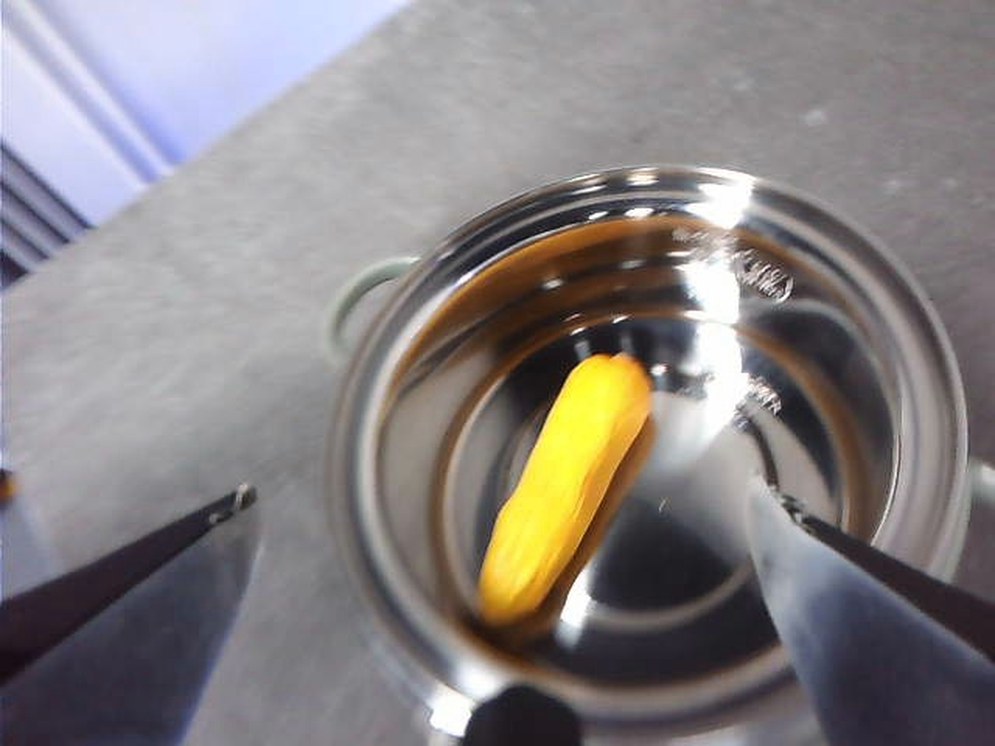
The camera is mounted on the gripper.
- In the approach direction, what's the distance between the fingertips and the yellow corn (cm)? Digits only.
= 15.2
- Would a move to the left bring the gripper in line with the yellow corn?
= no
